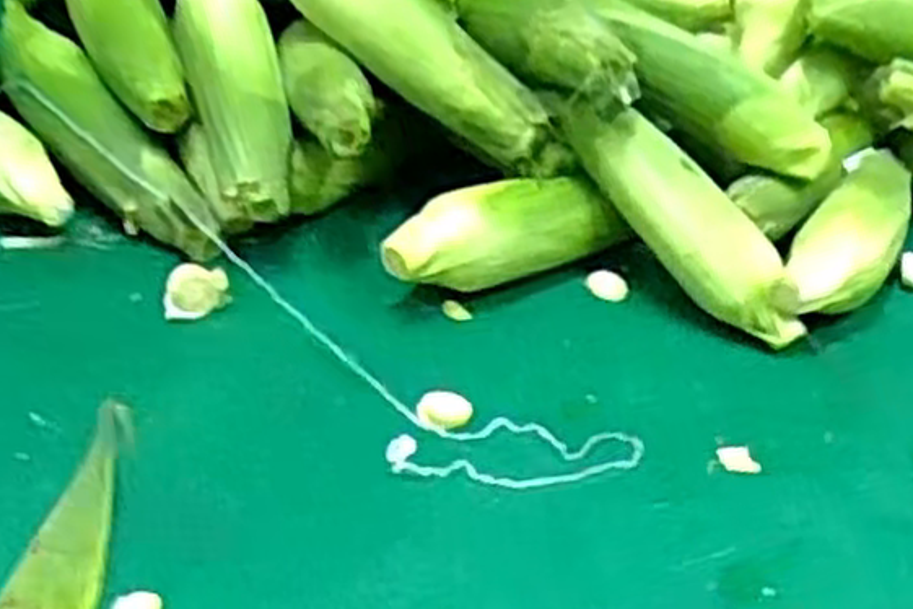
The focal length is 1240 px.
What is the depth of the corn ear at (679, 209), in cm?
76.6
